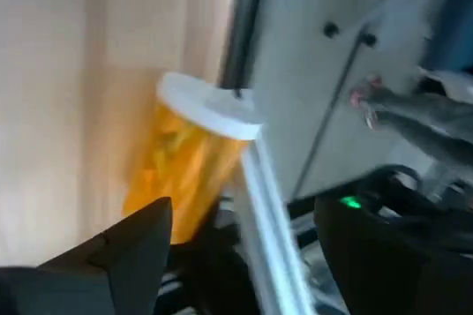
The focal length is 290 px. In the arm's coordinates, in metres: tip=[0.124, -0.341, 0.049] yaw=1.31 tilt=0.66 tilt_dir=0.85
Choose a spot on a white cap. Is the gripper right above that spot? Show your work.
White cap: pixel (206, 104)
Spot straight below the gripper: (200, 165)
Error right in the picture ~ 0.008 m
Error up in the picture ~ 0.026 m
Picture right, in the arm's axes = (cos(yaw), sin(yaw)) = (cos(1.31), sin(1.31)) = (0.258, 0.966)
Picture up, in the arm's axes = (-sin(yaw), cos(yaw)) = (-0.966, 0.258)
Move = error right * picture right + error up * picture up = 0.008 * (0.258, 0.966) + 0.026 * (-0.966, 0.258) = (-0.023, 0.014) m
New position = tip + move = (0.124, -0.341) + (-0.023, 0.014) = (0.101, -0.327) m
Length of the move = sqrt((-0.023)**2 + 0.014**2) = 0.027 m
Lined up (within 0.02 m)? 0.027 >= 0.02, so no
